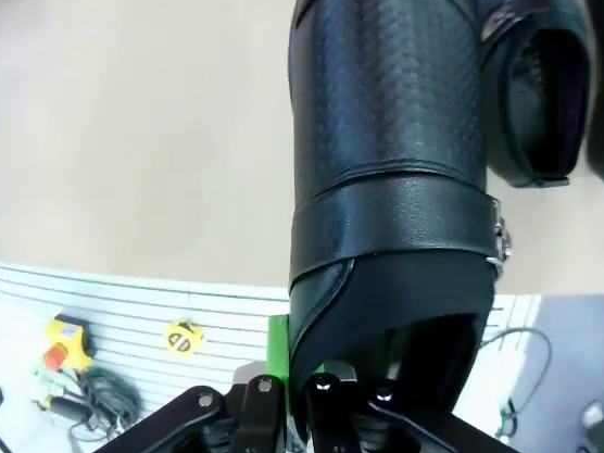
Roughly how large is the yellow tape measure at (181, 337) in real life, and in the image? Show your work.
Real size ~ 5.6 cm
Endpoints: (167, 330), (199, 346)
Size in pixels = sqrt((199 - 167)**2 + (346 - 330)**2) = 36 px
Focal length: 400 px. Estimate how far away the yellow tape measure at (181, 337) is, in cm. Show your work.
Distance from the camera = focal length * real size / size in pixels = 400 * 5.6 / 36 = 62.2 cm
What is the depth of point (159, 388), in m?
0.690
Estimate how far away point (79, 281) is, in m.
0.617
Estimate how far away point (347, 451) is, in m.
0.081
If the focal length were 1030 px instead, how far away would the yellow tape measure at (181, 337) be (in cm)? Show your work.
Distance from the camera = focal length * real size / size in pixels = 1030 * 5.6 / 36 = 160.2 cm
